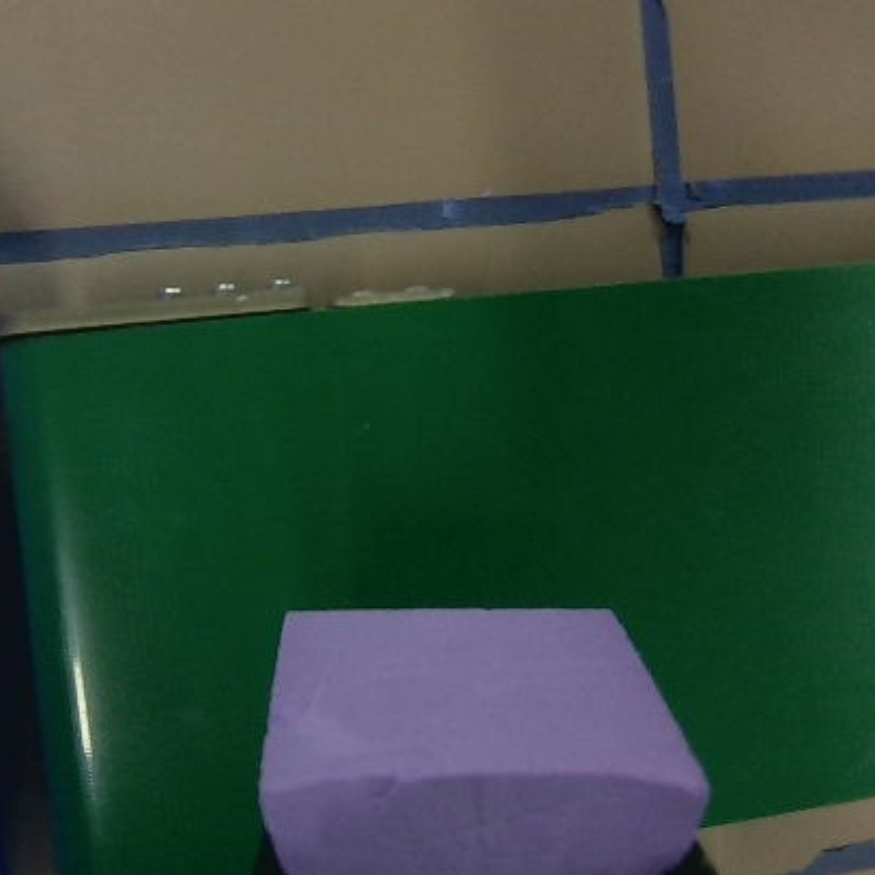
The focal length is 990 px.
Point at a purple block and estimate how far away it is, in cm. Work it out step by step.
Location: (484, 787)
Endpoints: (265, 816), (699, 816)
Apparent size = 699 − 265 = 434 px
Physical size ≈ 5.7 cm
Depth = focal length × physical size ÷ apparent size = 990 × 5.7 ÷ 434 = 13.0 cm
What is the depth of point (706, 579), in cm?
26.7
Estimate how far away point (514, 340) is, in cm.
26.1
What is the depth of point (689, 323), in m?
0.268
